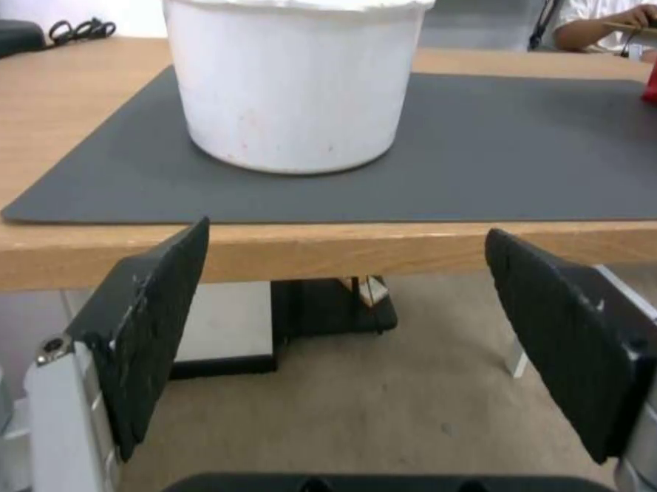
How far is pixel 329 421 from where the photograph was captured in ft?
3.514

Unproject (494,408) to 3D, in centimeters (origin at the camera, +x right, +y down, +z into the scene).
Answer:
(51.9, 38.4, 114.3)

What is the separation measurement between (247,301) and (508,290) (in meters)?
1.029

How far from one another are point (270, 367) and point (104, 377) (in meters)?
1.145

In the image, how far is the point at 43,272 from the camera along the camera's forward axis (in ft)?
0.716

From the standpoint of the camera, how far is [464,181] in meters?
0.298

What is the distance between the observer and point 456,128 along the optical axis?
0.387m

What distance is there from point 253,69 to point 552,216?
0.230m

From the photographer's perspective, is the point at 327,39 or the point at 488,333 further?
the point at 488,333

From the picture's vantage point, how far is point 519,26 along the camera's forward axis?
10.209ft

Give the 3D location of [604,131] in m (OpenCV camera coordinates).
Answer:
(0.316, -0.099, 0.416)

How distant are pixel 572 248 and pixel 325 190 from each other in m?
0.188

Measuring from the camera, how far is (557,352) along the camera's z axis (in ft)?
0.307

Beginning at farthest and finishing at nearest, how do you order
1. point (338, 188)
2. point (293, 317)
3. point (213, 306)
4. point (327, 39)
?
point (293, 317), point (213, 306), point (338, 188), point (327, 39)

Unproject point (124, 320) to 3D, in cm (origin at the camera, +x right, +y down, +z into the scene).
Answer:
(-4.6, 1.3, 7.9)

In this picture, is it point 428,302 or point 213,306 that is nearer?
point 213,306

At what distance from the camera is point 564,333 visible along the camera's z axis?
91mm

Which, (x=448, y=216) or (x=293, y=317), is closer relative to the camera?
(x=448, y=216)

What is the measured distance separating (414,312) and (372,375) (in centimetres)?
32.9

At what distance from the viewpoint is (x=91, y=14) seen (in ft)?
2.368

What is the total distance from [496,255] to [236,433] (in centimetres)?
103.7

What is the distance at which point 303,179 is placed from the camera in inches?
11.17

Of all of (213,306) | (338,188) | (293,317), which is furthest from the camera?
(293,317)
